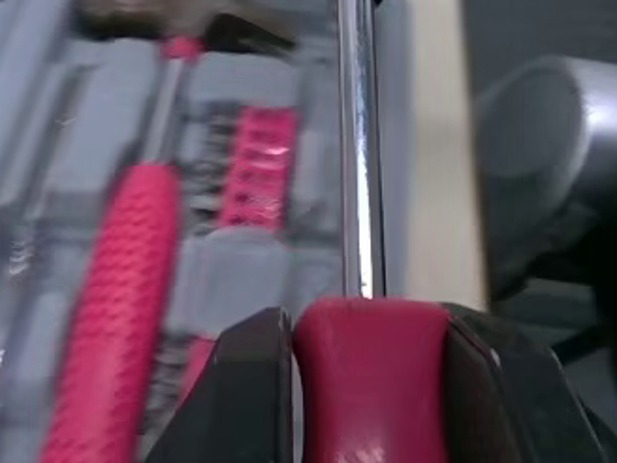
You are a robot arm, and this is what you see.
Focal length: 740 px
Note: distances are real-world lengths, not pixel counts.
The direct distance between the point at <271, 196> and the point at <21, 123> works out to 3.0 inches.
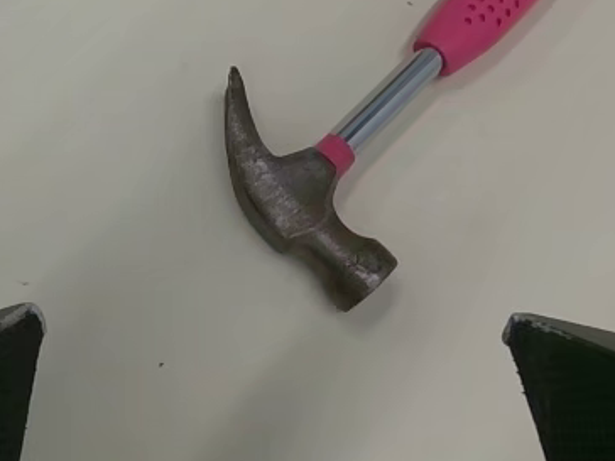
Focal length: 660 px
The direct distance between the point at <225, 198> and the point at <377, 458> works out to 3.2 inches.
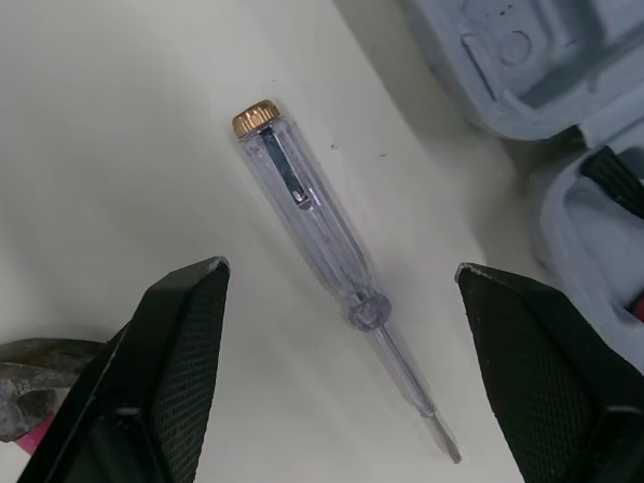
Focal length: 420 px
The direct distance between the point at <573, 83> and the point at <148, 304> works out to 3.7 inches.
